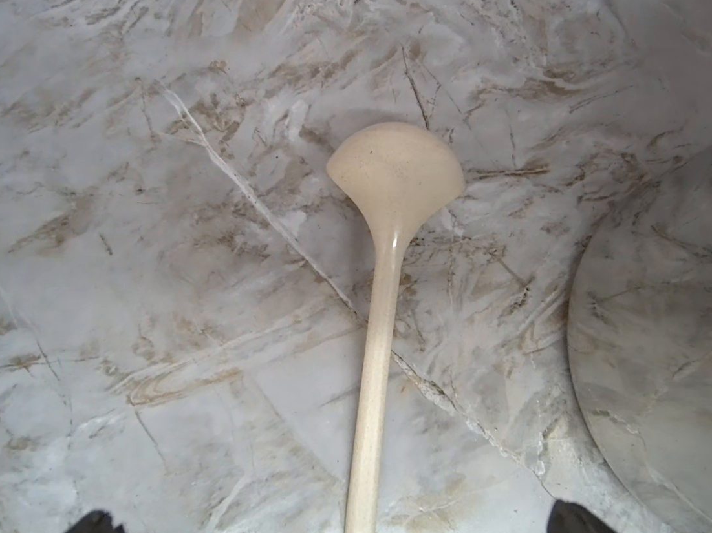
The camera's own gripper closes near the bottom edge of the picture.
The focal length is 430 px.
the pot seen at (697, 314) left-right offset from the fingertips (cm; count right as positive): 16
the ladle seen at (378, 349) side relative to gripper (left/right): right
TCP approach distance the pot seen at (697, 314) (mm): 101
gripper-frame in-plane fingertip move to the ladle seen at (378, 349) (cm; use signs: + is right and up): (3, -6)
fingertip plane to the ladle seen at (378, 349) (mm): 155
